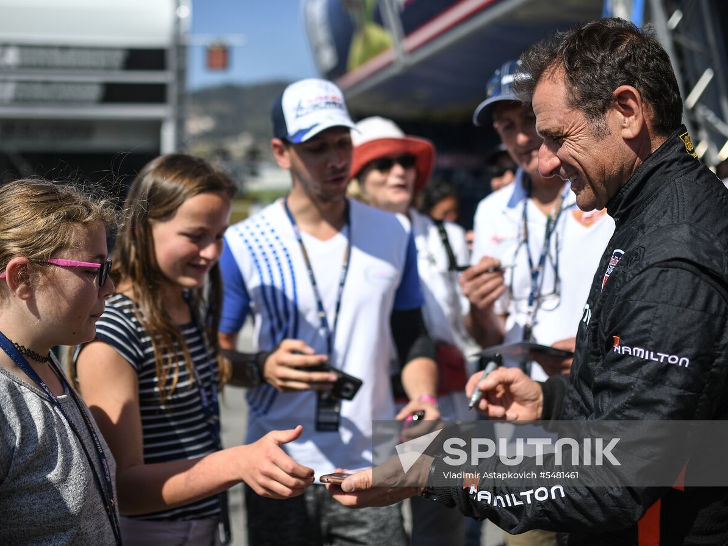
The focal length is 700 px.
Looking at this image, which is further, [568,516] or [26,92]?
[26,92]

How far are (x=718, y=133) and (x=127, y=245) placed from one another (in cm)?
579

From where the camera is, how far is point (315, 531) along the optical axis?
2589 millimetres

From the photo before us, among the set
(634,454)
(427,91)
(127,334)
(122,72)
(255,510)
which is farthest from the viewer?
(122,72)

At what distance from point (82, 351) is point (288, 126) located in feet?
4.15

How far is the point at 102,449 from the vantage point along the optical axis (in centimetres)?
178

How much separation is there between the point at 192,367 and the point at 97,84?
1663 centimetres

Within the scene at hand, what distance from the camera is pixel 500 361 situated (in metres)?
2.20

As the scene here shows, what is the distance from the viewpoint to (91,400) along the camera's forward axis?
1995 mm

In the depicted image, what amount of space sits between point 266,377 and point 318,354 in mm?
236

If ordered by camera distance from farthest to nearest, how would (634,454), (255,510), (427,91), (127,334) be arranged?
(427,91), (255,510), (127,334), (634,454)

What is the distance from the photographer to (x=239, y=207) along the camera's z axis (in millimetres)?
18963

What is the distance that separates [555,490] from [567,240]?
128 centimetres

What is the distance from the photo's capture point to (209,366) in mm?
2412

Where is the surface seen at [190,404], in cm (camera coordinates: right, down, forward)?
(-56, 43, 225)

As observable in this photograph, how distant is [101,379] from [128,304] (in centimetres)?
28

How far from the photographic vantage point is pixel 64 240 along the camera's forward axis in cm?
167

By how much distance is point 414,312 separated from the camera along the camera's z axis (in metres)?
2.99

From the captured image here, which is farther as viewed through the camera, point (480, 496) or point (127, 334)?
point (127, 334)

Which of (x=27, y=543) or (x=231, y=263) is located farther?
(x=231, y=263)

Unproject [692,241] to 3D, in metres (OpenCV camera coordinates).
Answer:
(0.65, -0.06, 1.40)

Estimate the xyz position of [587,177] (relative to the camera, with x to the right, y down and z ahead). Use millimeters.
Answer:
(516, -220, 1631)

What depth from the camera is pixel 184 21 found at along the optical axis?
16.0 meters
